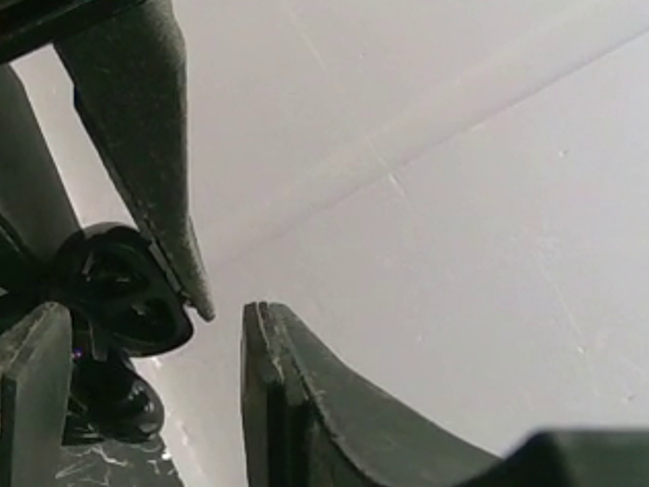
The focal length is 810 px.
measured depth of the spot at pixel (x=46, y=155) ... 0.189 m
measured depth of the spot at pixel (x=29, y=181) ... 0.173 m
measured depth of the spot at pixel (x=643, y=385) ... 0.544 m
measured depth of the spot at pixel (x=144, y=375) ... 0.615 m
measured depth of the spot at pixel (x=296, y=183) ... 0.618 m
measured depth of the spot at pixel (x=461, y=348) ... 0.578 m
